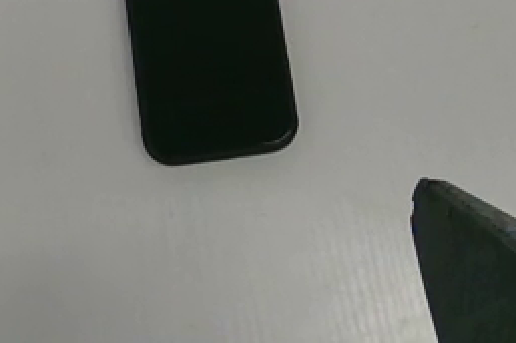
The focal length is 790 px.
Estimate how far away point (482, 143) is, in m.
0.37
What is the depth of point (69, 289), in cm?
37.3
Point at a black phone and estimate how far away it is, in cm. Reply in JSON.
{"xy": [205, 25], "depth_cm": 39.1}
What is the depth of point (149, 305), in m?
0.37
